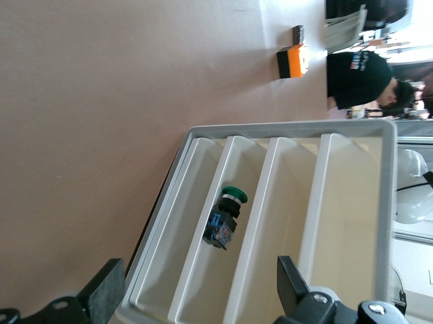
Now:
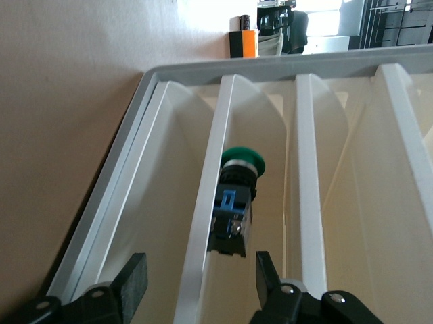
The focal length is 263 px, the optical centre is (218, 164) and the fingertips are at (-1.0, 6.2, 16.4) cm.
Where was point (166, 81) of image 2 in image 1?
[197, 137]
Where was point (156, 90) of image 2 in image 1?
[192, 144]
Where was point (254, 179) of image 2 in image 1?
[237, 206]
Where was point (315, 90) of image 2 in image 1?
[282, 147]
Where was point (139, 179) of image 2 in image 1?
[182, 196]
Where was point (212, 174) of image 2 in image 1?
[210, 203]
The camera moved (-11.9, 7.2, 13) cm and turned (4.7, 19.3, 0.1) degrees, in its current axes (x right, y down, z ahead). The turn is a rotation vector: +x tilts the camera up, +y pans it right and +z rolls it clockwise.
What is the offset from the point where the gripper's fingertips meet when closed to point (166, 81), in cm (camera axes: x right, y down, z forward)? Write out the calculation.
Match in image 1: (197, 137)
Lens distortion: small
Without the rotation = (197, 137) rotated by (-4.7, -19.3, -0.1) degrees = (102, 158)
Shift in y = 158 - 81 = 77 px
Pixels from centre = 158 - 164 = -6 px
Depth = (focal length * move down - pixels from centre * move ahead) / shift = (263 * 7.2 - (-6) * 13) / 77 = (1893.6 - (-78)) / 77 = 1971.6 / 77 = 25.6 cm
Right of the camera = (x - centre x) * depth / focal length = (166 - 218) * 25.6 / 263 = -5.1 cm
Down from the camera = (y - centre y) * depth / focal length = (81 - 164) * 25.6 / 263 = -8.1 cm
Offset = (right, down, depth) - fingertips = (-5.1, -8.1, 25.6) - (-1.0, 6.2, 16.4) = (-4.1, -14.3, 9.2) cm
Between the fingers? no
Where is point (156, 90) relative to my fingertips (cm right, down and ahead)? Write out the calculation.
Match in image 1: (192, 144)
Lens distortion: small
Without the rotation = (192, 144) rotated by (-4.7, -19.3, -0.1) degrees = (96, 165)
Shift in y = 165 - 90 = 75 px
Pixels from centre = 165 - 164 = 1 px
Depth = (focal length * move down - pixels from centre * move ahead) / shift = (263 * 7.2 - 1 * 13) / 75 = (1893.6 - 13) / 75 = 1880.6 / 75 = 25.1 cm
Right of the camera = (x - centre x) * depth / focal length = (156 - 218) * 25.1 / 263 = -5.9 cm
Down from the camera = (y - centre y) * depth / focal length = (90 - 164) * 25.1 / 263 = -7.1 cm
Offset = (right, down, depth) - fingertips = (-5.9, -7.1, 25.1) - (-1.0, 6.2, 16.4) = (-4.9, -13.3, 8.7) cm
Between the fingers? no
